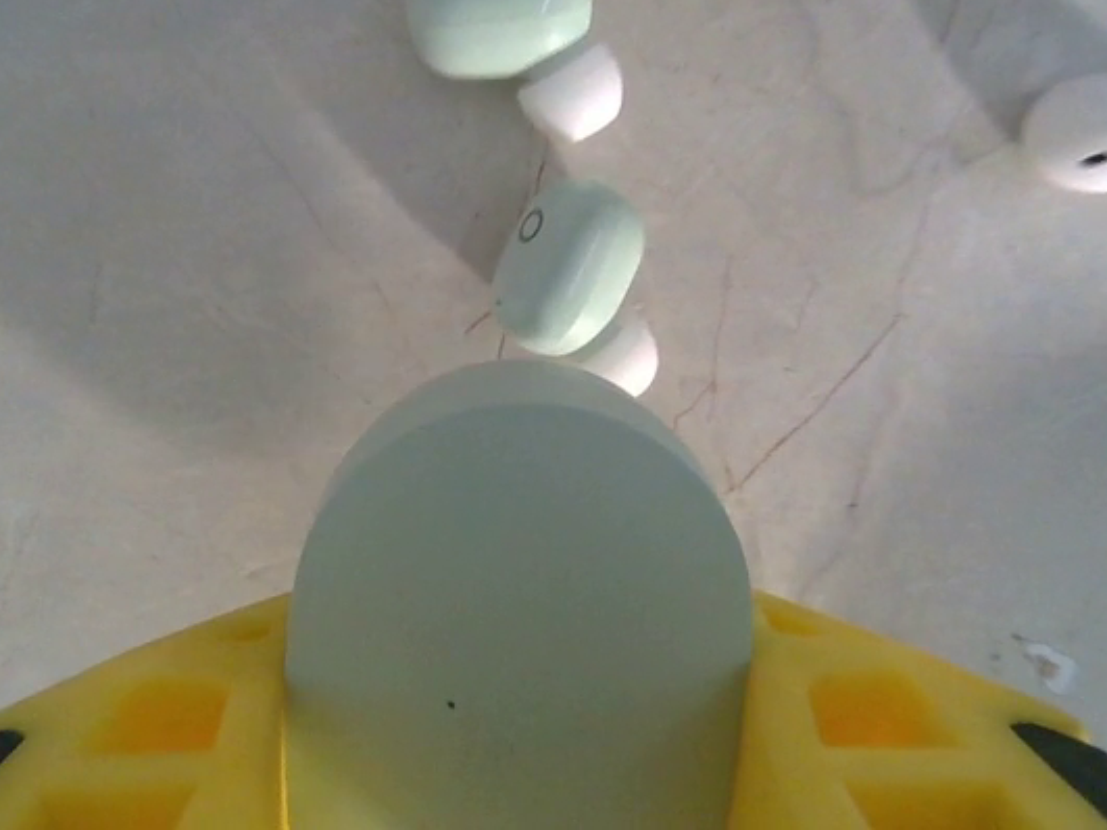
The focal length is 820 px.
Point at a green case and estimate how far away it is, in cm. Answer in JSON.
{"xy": [518, 591], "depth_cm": 6.6}
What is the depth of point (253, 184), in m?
0.104
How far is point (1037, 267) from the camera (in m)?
0.108
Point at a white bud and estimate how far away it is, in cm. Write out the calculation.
Position in the image: (1097, 132)
Opposite edges: (1101, 74), (1101, 192)
Size in the image = 192 − 74 = 118 px
True size ≈ 1.4 cm
Distance = focal length × true size ÷ size in the image = 820 × 1.4 ÷ 118 = 9.7 cm
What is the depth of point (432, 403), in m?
0.072
